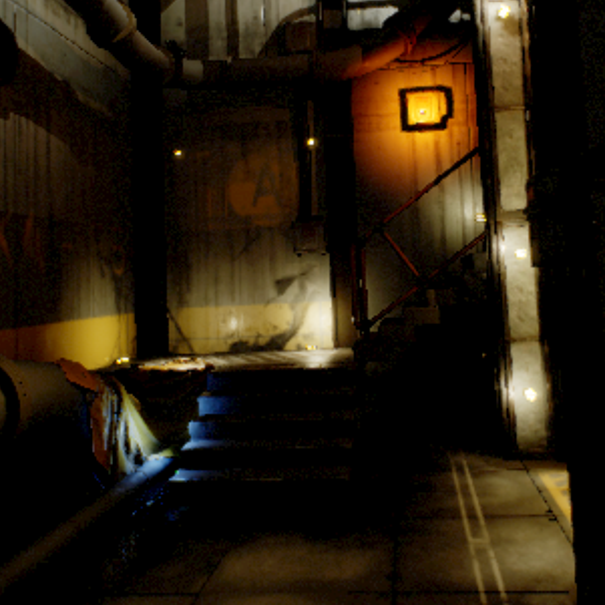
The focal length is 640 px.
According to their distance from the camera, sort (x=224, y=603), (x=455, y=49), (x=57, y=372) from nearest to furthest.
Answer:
1. (x=224, y=603)
2. (x=57, y=372)
3. (x=455, y=49)

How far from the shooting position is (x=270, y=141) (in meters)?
11.2

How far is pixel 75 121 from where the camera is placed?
31.0 ft

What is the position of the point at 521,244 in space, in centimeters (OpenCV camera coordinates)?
(283, -78, 805)

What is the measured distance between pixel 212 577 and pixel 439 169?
7460 mm

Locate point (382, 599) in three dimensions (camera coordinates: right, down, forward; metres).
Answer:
(0.61, 2.14, 4.98)

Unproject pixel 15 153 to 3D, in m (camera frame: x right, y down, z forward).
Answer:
(-3.51, -1.88, 8.04)

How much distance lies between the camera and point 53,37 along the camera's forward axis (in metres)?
8.84

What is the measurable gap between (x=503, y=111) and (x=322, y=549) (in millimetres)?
5626

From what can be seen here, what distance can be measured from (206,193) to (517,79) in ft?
18.9

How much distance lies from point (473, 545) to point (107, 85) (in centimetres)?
870

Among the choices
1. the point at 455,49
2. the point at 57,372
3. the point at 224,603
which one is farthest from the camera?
the point at 455,49

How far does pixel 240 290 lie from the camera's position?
37.3 ft

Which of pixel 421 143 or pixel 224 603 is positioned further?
pixel 421 143

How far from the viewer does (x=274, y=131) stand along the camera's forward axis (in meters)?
11.1

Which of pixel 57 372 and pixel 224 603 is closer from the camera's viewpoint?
pixel 224 603

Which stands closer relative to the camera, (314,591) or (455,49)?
(314,591)

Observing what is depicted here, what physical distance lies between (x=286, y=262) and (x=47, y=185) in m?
4.07

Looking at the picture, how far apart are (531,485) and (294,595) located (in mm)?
3295

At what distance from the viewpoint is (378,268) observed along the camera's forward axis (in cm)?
1093

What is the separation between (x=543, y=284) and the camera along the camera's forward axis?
7.97 meters

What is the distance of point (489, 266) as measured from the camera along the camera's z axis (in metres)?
8.51

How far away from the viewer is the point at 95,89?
1004cm
